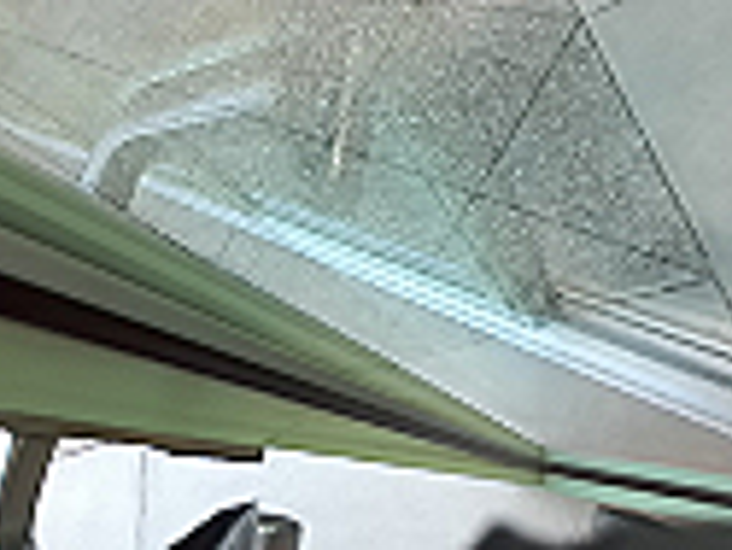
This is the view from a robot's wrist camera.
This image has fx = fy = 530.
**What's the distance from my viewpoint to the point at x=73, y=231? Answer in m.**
0.154 meters

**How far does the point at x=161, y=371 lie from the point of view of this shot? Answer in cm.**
18.1 centimeters

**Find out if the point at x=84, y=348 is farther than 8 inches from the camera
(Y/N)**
N

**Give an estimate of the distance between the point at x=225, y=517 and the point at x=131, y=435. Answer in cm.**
7.8 centimeters

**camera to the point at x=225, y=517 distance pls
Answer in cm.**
11.8 centimeters

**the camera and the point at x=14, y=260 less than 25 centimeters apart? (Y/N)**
Y

